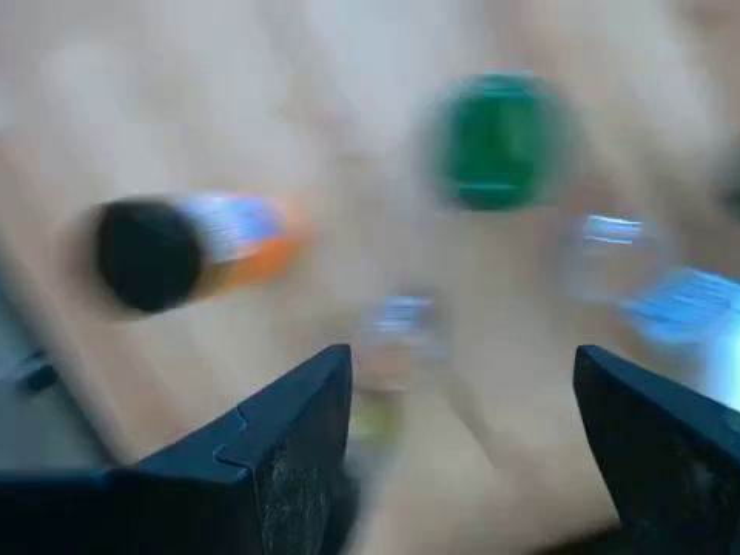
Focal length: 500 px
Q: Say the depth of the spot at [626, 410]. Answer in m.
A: 0.079
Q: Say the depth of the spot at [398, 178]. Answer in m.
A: 0.273
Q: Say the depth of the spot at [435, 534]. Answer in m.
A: 0.306
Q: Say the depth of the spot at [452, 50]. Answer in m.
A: 0.254
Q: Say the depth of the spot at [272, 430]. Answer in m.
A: 0.068
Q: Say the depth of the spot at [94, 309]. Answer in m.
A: 0.335
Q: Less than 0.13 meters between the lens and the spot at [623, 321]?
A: nope
